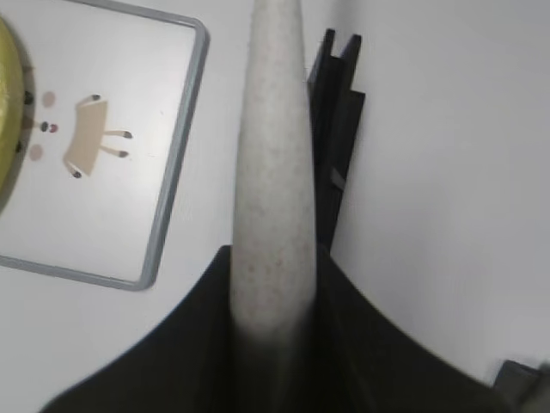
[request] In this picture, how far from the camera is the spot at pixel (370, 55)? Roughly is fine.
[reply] Approx. 34 centimeters.
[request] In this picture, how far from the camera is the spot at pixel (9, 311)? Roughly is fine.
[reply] Approx. 34 centimeters.
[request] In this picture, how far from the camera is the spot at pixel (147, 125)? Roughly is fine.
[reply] Approx. 33 centimeters.
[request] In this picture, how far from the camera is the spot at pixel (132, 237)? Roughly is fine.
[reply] Approx. 33 centimeters.
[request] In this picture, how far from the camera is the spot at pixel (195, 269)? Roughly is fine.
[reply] Approx. 34 centimeters.
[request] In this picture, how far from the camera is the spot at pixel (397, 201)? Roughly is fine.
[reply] Approx. 34 centimeters.
